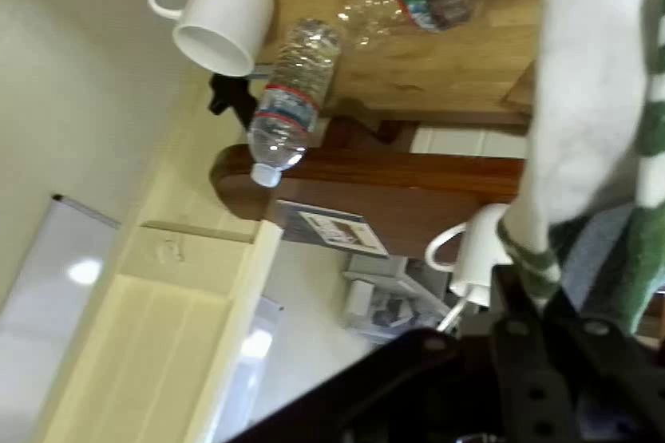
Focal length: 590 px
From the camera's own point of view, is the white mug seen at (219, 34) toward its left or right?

left

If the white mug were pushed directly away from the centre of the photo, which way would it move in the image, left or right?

left

